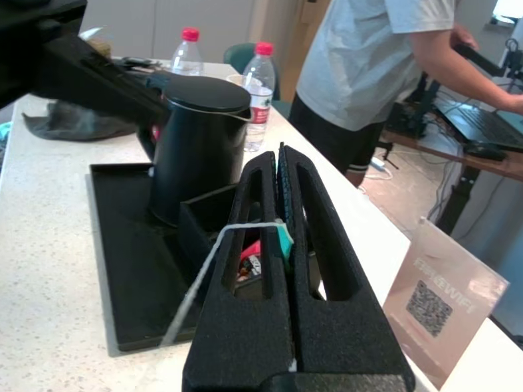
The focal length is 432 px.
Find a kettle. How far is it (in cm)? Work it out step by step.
Position in the image: (197, 145)
Edges: (155, 149), (242, 152)
Size in the image = sqrt((242 - 155)**2 + (152 - 149)**2) = 87 px
Actual size ~ 11.8 cm
Distance from the camera = focal length * actual size / size in the image = 432 * 11.8 / 87 = 58.6 cm
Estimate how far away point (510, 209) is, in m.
1.569
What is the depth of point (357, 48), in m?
1.183
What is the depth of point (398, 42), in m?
1.150
